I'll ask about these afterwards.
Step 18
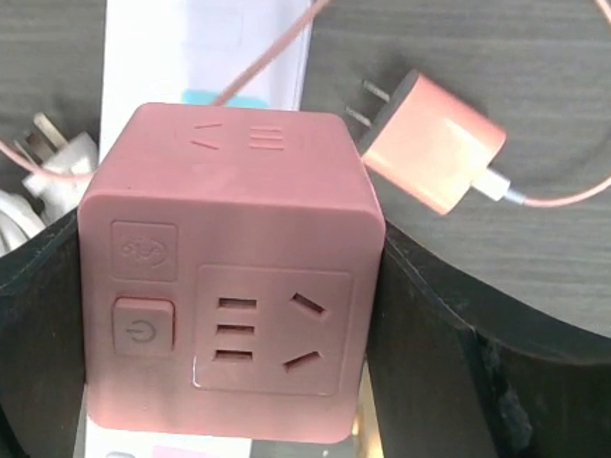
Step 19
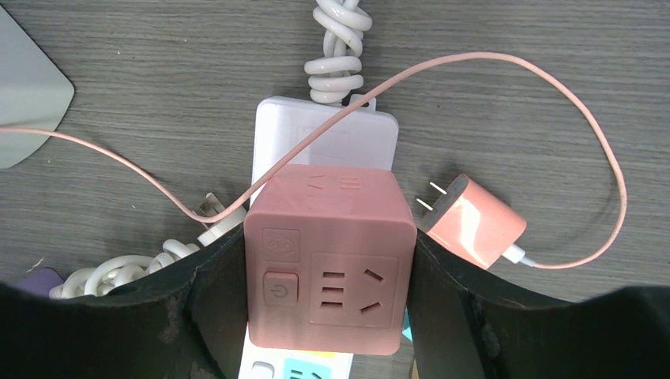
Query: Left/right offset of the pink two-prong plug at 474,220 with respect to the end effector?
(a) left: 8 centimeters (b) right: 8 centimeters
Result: b
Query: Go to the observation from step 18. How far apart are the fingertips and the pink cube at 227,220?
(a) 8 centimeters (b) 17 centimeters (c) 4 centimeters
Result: c
